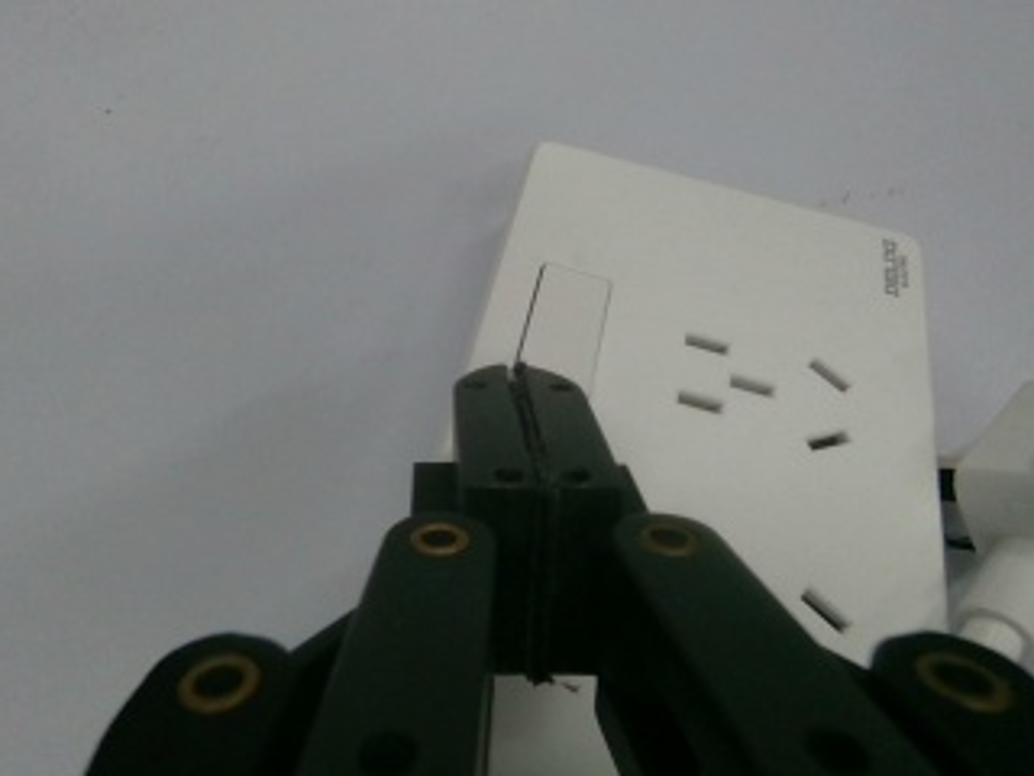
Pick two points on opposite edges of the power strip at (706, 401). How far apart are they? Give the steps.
True size ≈ 8.4 cm
Edges: (475, 341), (931, 461)
Size in pixels = sqrt((931 - 475)^2 + (461 - 341)^2) = 472 px
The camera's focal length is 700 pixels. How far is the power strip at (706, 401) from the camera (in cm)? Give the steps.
Depth = focal length * true size / size in pixels = 700 * 8.4 / 472 = 12.5 cm
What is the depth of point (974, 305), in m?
0.172
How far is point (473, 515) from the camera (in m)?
0.078
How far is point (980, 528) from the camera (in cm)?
12.0
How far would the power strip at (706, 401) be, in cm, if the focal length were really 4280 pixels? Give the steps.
Depth = focal length * true size / size in pixels = 4280 * 8.4 / 472 = 76.2 cm
